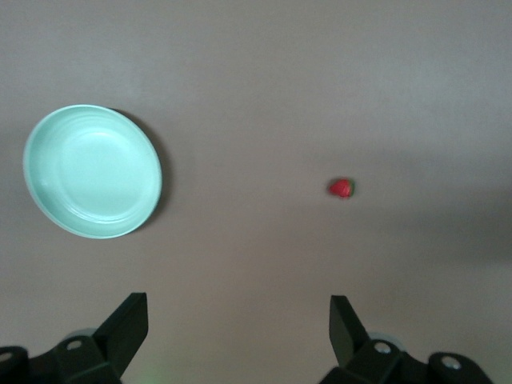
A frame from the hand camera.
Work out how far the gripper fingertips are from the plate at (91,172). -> approx. 40.1 cm
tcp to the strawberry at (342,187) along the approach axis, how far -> approx. 29.4 cm
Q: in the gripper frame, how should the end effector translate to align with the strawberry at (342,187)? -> right: 13.2 cm, up: 4.8 cm
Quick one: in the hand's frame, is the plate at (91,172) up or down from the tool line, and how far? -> up: 7.0 cm
